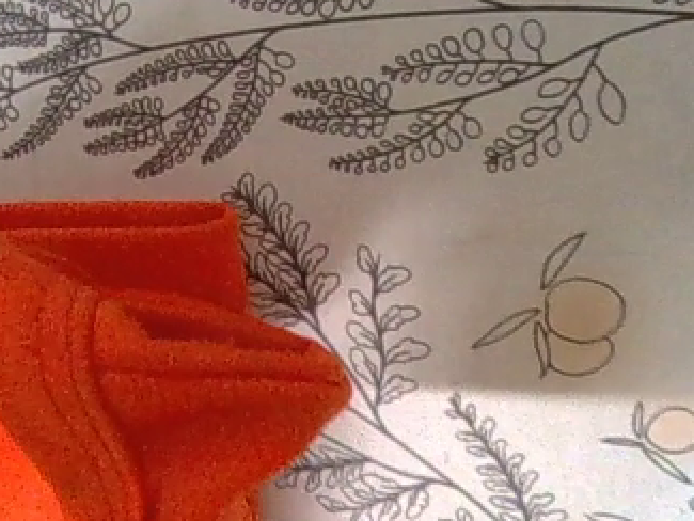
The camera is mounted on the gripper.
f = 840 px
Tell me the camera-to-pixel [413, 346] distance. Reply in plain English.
It's 4 inches away.

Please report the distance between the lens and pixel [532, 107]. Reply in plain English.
Approximately 4 inches.

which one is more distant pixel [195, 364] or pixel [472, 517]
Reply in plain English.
Pixel [472, 517] is more distant.

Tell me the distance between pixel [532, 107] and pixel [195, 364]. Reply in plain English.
~2 inches

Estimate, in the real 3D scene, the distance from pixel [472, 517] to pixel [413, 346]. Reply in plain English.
About 1 inch, straight-line.

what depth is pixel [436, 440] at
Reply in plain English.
I'd estimate 5 inches.

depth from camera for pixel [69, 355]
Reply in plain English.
The camera is 4 inches from pixel [69, 355].

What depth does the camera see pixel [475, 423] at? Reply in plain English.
Looks like 5 inches.

